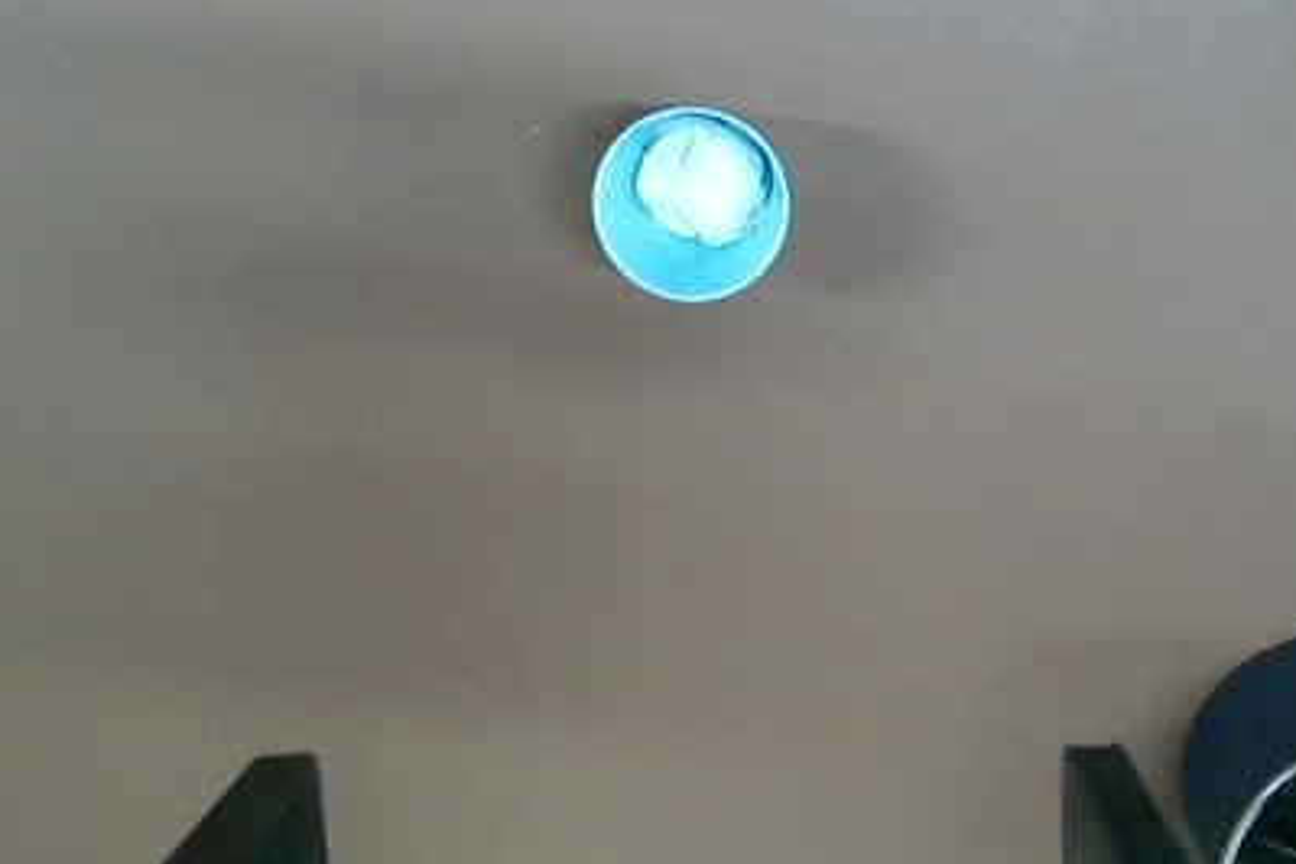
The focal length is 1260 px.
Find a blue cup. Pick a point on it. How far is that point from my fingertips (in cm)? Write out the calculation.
Where the fingertips would meet: pixel (697, 764), depth ~ 16.4 cm
Blue cup: pixel (677, 267), depth ~ 52.5 cm
Ahead = object depth - fingertip depth = 52.5 - 16.4 = 36.1 cm
Right of the fingertips ~ -3.2 cm
Down from the fingertips ~ -7.6 cm
Total distance = sqrt(ahead**2 + right**2 + down**2) = sqrt(36.1**2 + (-3.2)**2 + (-7.6)**2) = 37.0 cm
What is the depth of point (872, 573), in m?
0.615
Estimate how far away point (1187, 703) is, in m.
0.629
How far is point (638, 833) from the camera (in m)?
0.663
